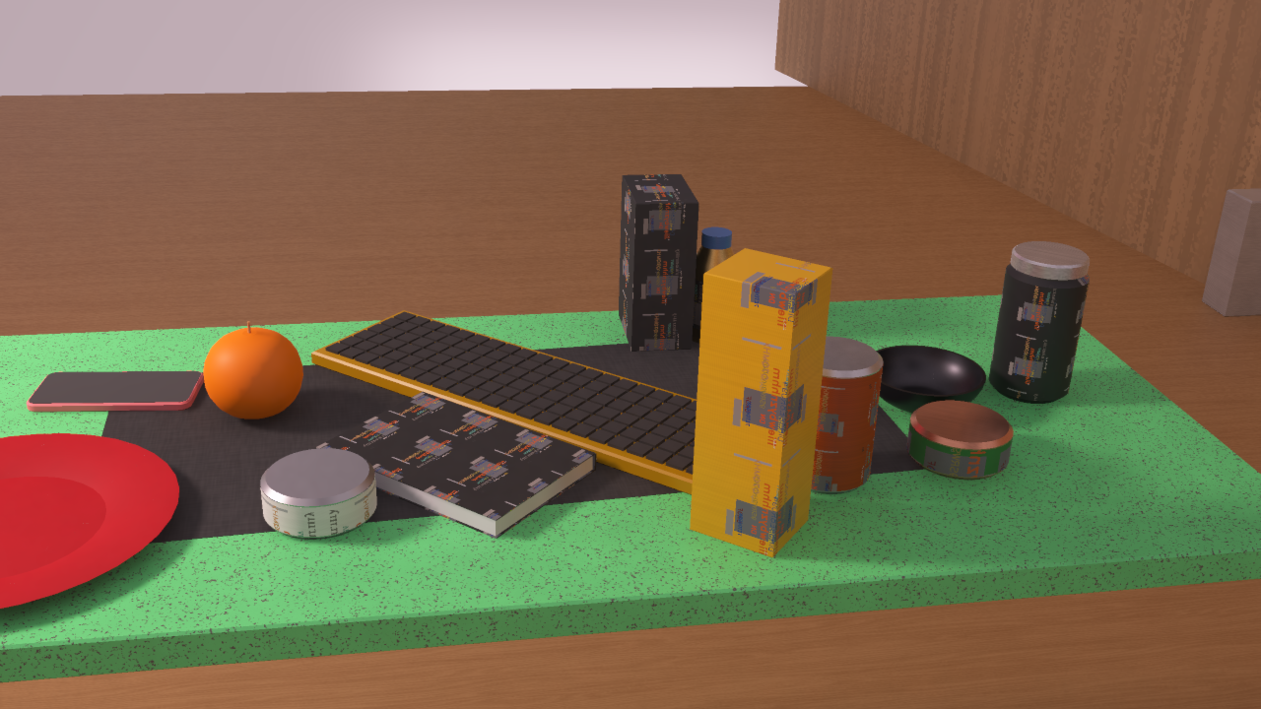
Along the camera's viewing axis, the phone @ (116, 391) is 1159 mm out.
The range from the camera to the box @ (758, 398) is 917 mm.
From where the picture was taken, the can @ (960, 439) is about 1063 mm away.
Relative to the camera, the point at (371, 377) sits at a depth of 1199 mm.
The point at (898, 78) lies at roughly 4996 mm from the camera.
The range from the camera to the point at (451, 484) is 1010 mm.
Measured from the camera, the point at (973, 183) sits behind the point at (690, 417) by 3305 mm.
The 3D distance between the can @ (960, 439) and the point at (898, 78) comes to 4163 mm.
